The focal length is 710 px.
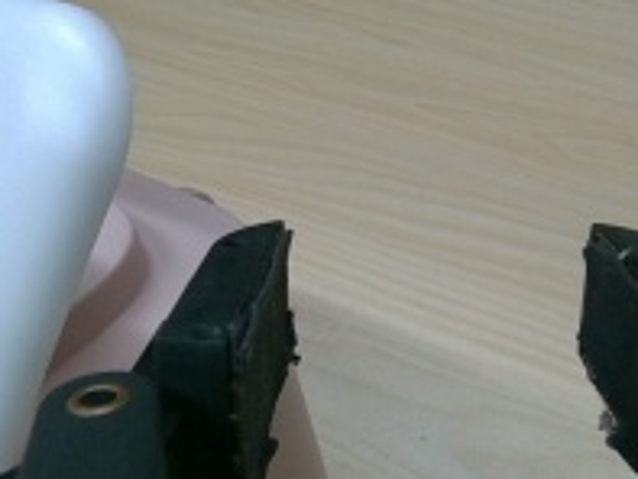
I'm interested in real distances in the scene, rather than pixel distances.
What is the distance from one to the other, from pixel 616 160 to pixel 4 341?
1.108ft

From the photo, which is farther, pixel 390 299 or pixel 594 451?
pixel 390 299

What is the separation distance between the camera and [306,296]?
328 millimetres

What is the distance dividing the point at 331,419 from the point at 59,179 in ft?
0.68

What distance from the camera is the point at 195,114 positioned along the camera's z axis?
440 mm

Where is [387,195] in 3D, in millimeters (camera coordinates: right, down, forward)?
(36, -23, 366)

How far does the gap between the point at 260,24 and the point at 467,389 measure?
1.071 feet

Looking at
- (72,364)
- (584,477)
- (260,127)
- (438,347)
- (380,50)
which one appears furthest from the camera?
(380,50)

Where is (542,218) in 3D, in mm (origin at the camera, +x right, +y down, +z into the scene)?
(110, -10, 338)

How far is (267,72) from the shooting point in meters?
0.46

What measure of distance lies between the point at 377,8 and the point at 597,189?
22.8 centimetres

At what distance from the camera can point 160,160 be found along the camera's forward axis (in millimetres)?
414

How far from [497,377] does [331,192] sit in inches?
5.41

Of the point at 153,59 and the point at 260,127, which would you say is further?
the point at 153,59

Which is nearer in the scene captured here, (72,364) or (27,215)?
(27,215)

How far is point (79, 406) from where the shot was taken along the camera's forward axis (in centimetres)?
6.6

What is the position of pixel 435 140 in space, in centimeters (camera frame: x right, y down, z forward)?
(6.6, -5.5, 38.9)

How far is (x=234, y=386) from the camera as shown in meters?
0.07

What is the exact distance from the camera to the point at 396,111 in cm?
41.3

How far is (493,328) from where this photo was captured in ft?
0.98

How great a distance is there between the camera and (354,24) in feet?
1.60

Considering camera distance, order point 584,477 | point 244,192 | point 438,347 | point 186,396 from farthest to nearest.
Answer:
1. point 244,192
2. point 438,347
3. point 584,477
4. point 186,396

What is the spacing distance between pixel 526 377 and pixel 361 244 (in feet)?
0.34
